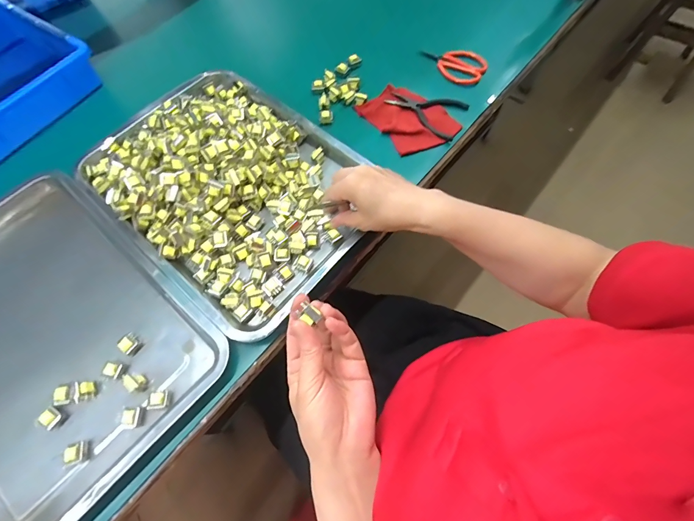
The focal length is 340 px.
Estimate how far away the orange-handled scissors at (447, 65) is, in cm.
57.7
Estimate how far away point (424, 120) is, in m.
0.53
